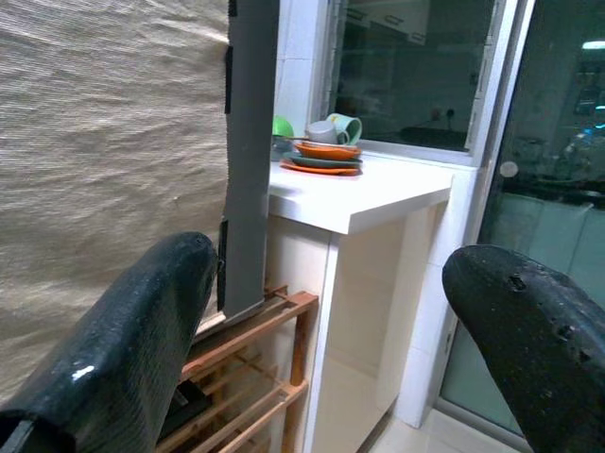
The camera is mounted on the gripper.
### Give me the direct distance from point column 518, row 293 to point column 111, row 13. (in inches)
Approx. 13.9 inches.

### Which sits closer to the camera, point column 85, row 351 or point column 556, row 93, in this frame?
Point column 85, row 351.

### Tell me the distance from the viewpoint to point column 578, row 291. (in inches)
Approx. 2.6 inches.

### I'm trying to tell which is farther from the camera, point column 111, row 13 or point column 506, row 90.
Point column 506, row 90.

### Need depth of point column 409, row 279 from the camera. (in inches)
Approx. 35.7 inches.

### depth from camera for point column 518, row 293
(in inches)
Approx. 2.8 inches.

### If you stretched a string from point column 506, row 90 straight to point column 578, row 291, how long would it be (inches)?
Approx. 38.2 inches.

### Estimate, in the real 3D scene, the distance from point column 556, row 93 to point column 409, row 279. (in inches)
Approx. 22.5 inches.

